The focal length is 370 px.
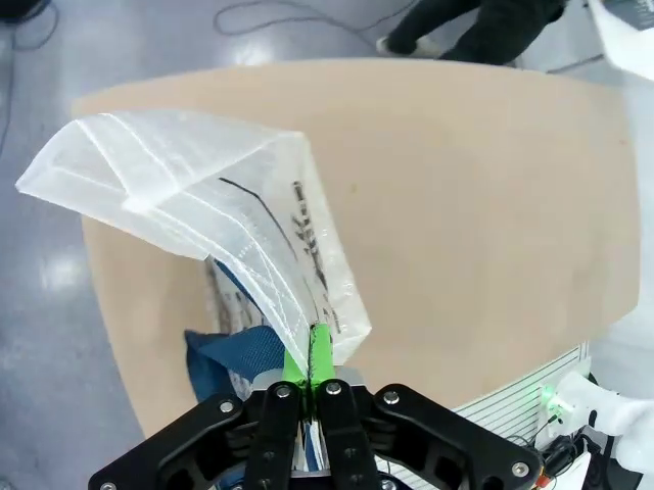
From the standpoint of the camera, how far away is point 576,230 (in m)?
0.635

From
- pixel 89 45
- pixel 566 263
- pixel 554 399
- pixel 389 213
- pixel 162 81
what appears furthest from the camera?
pixel 89 45

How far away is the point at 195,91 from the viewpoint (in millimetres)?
436

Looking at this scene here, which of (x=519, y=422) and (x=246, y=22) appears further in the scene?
(x=246, y=22)

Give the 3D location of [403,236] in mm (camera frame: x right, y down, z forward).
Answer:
(111, -20, 532)

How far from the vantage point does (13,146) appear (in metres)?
1.047

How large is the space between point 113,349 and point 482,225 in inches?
23.04

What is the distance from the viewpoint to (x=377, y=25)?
1385 mm

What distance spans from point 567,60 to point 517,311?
1.559m

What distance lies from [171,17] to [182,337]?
131.8cm

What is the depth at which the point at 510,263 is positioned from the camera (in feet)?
1.935

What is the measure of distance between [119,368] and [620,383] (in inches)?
79.45

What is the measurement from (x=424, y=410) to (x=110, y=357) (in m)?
1.488

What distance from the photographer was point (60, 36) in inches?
41.02

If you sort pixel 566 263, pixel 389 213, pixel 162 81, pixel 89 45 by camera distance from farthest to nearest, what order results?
pixel 89 45 > pixel 566 263 > pixel 389 213 > pixel 162 81

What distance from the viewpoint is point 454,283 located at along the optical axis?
1.845 feet

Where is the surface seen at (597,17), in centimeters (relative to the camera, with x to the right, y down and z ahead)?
(70.8, -60.9, 63.7)

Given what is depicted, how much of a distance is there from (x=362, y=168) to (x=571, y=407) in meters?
0.870

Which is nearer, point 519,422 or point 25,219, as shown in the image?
point 519,422

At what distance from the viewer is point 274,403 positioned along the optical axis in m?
0.099

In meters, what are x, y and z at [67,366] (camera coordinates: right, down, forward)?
(-1.052, 0.475, 1.195)

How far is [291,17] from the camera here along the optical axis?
4.225 feet

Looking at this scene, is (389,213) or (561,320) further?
(561,320)
